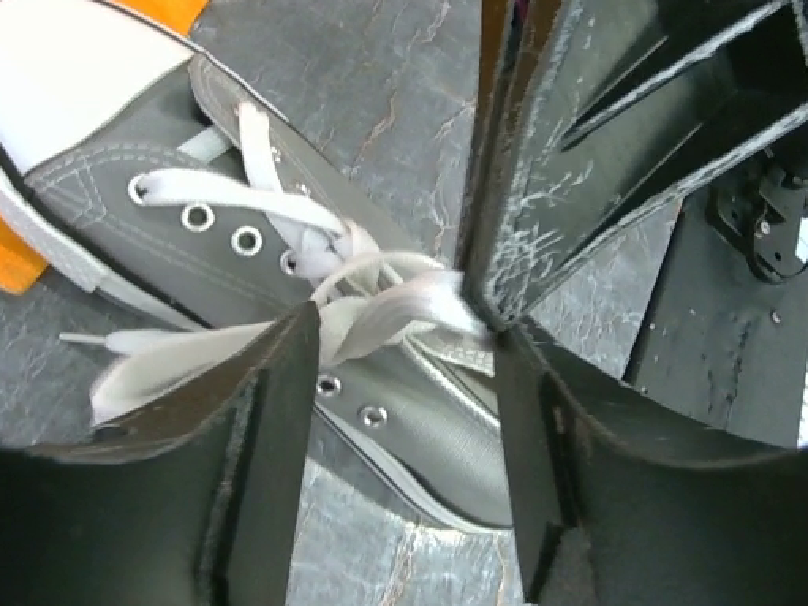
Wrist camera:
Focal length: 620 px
<question>Shifting the gripper to the camera's right: is that moving closer to the shoe?
Options: no | yes</question>
<answer>no</answer>
<question>Is 'go left' good advice for getting the gripper to the shoe, judging by the camera view?
Options: no | yes</question>
<answer>yes</answer>
<question>In the camera view, which side of the white toe cap @ (57,59), left or right, faces away from the gripper?
Options: left | right</question>
<answer>left</answer>
<question>In a 1x2 grid whose cells are indexed by decreasing x, which cell contains the white toe cap @ (57,59), column 1 or column 0?
Options: column 1 | column 0</question>
<answer>column 1</answer>
<question>Treating the picture as a map oriented with north at the top, which is further south: the shoe or the white toe cap @ (57,59)?
Options: the shoe | the white toe cap</question>
<answer>the shoe</answer>
